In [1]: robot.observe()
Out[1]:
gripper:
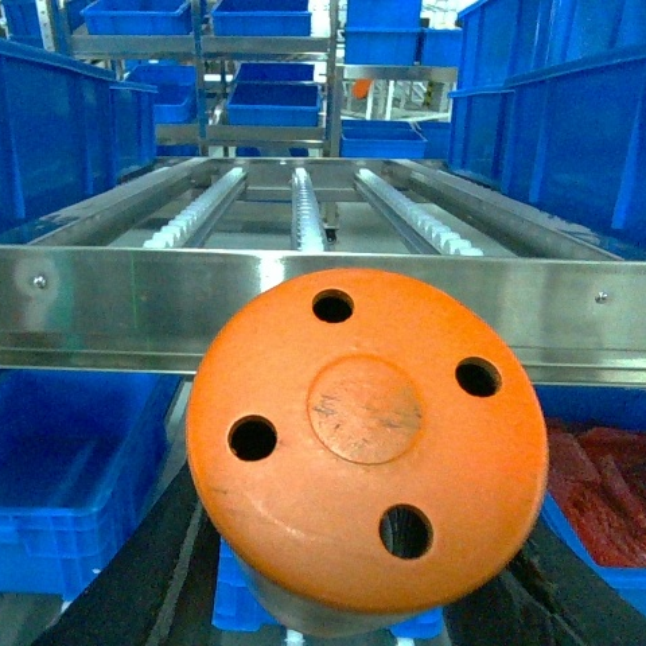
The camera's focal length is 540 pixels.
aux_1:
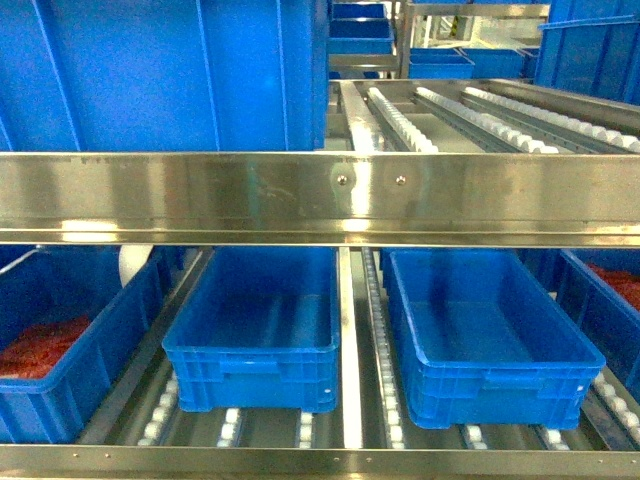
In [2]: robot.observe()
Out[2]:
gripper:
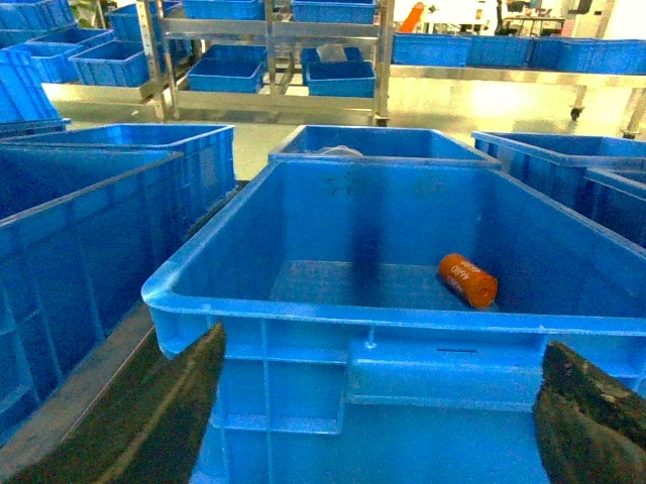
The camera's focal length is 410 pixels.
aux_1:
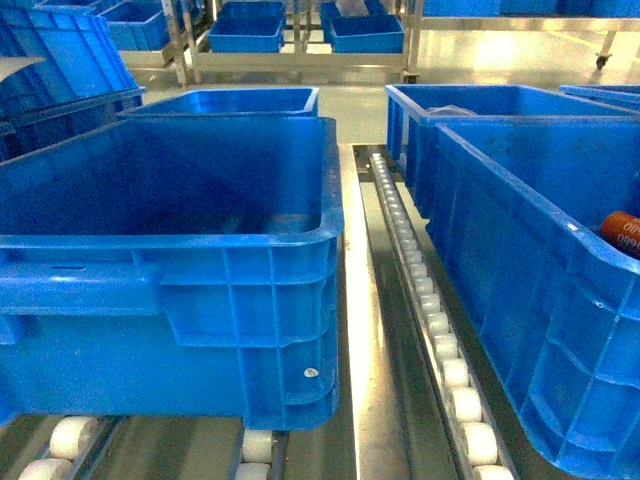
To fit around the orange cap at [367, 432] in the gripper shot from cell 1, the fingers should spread 4 cm.
